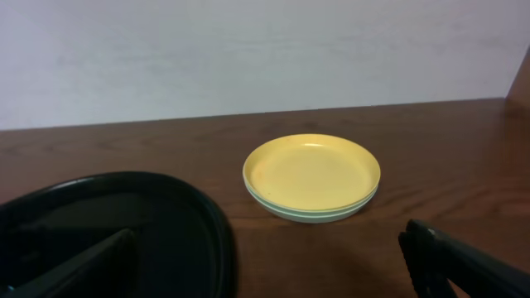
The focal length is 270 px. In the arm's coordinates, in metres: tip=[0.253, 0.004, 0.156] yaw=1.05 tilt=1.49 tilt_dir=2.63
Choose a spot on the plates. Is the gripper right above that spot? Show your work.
Plates: pixel (310, 169)
Spot straight below the gripper: below the picture
Error right in the picture ~ 0.061 m
Error up in the picture ~ 0.273 m
Picture right, in the arm's axes = (cos(yaw), sin(yaw)) = (cos(1.05), sin(1.05)) = (0.498, 0.867)
Picture up, in the arm's axes = (-sin(yaw), cos(yaw)) = (-0.867, 0.498)
Move = error right * picture right + error up * picture up = 0.061 * (0.498, 0.867) + 0.273 * (-0.867, 0.498) = (-0.206, 0.189) m
Target = tip + move = (0.253, 0.004) + (-0.206, 0.189) = (0.047, 0.193) m
Length of the move = sqrt((-0.206)**2 + 0.189**2) = 0.280 m
Lined up (within 0.02 m)? 0.280 >= 0.02, so no
